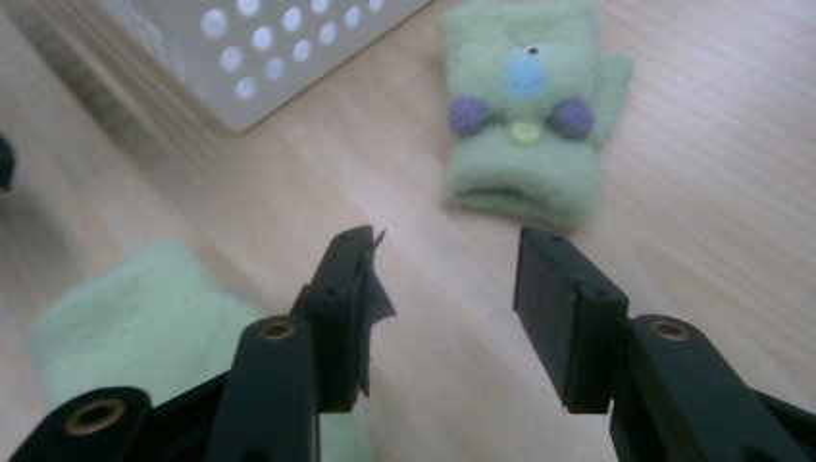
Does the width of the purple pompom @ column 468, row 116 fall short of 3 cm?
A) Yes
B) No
A
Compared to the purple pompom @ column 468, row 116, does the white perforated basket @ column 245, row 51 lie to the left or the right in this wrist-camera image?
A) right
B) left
B
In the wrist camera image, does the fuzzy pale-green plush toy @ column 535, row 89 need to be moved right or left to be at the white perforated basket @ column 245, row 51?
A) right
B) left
B
